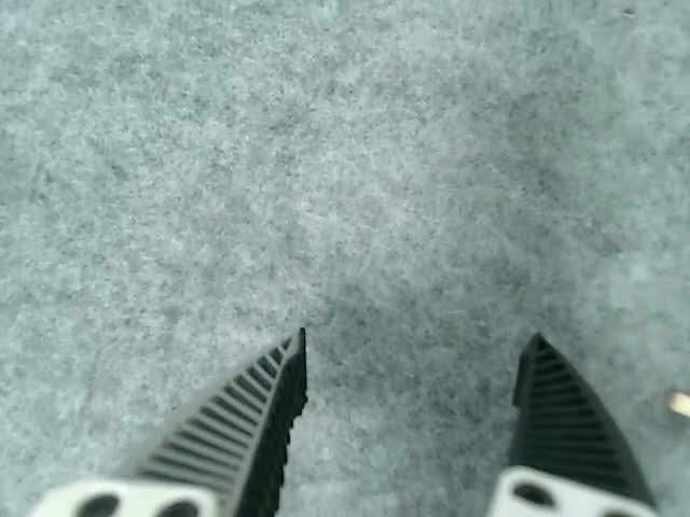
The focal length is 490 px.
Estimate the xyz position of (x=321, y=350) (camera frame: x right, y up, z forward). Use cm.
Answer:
(-0.6, -2.7, 14.5)

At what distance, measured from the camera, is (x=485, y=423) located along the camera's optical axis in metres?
0.143

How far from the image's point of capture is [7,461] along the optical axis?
14.1cm

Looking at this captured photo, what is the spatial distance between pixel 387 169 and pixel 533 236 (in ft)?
0.161

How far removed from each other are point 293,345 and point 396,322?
40mm

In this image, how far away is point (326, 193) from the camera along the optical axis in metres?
0.150

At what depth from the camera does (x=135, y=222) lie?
5.86 inches

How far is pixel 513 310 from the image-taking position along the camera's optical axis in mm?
147

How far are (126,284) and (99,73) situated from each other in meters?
0.067

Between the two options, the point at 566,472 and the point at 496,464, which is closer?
the point at 566,472

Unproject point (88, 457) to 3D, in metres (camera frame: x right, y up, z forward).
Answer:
(-0.074, -0.057, 0.142)

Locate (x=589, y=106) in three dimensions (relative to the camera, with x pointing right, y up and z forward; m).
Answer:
(0.078, 0.049, 0.154)

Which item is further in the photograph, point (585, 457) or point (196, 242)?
point (196, 242)

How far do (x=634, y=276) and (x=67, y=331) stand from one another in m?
0.171

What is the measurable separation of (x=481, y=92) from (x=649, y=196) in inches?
2.41

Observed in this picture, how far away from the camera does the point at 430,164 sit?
15.1cm

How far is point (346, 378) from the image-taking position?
0.144 meters

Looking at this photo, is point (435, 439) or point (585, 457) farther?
point (435, 439)

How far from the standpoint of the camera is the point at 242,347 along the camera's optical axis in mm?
145

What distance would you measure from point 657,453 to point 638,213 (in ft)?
0.235

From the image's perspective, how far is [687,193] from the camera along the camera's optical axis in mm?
151
